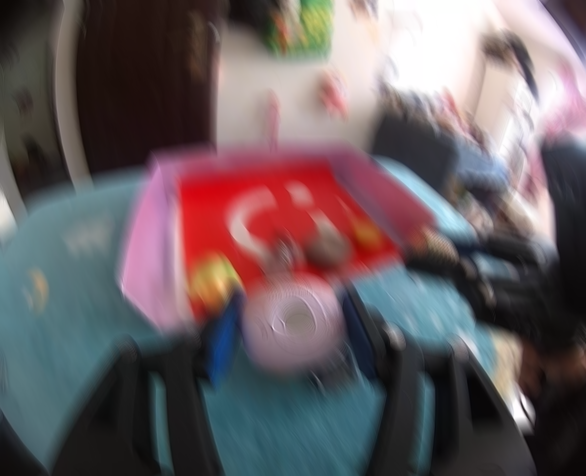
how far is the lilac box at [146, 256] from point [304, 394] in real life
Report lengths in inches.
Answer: 7.1 inches
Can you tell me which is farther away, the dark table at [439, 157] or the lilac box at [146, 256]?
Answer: the dark table
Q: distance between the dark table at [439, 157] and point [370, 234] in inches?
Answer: 42.4 inches
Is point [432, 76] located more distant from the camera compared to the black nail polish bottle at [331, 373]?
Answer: yes
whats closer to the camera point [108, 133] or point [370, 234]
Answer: point [370, 234]
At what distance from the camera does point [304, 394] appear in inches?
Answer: 5.5 inches
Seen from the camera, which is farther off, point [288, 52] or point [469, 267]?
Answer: point [288, 52]
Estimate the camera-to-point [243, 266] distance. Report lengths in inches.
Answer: 9.0 inches
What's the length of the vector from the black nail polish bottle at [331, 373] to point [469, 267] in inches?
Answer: 4.9 inches
